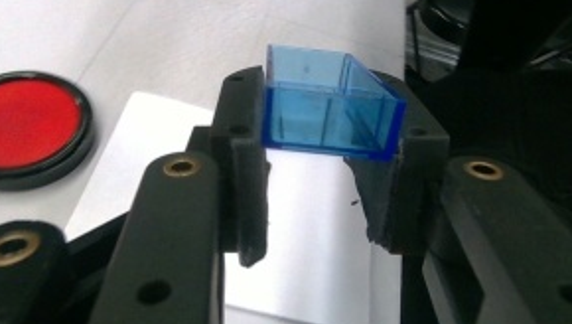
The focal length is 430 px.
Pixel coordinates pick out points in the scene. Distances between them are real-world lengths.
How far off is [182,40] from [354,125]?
0.218 m

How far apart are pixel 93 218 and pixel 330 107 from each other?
0.506ft

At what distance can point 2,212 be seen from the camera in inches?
7.73

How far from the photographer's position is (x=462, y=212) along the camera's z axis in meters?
0.073

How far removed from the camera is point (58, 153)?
0.206 metres

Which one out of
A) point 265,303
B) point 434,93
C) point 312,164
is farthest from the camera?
point 434,93

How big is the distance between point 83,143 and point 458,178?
19.1 cm

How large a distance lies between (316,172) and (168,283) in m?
0.192

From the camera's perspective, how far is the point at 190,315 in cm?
5.0

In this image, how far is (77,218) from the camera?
0.202 m

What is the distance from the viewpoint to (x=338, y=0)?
0.343 m

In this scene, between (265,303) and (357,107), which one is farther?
(265,303)

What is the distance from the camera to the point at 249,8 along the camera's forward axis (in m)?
0.314

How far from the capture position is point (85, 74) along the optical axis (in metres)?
0.250

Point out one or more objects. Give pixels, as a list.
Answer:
- clear blue cap (324, 101)

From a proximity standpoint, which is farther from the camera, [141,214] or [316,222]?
[316,222]

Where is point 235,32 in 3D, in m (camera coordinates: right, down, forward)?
(-0.035, -0.091, 0.297)

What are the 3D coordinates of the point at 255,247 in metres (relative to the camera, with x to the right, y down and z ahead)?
(-0.007, 0.019, 0.094)
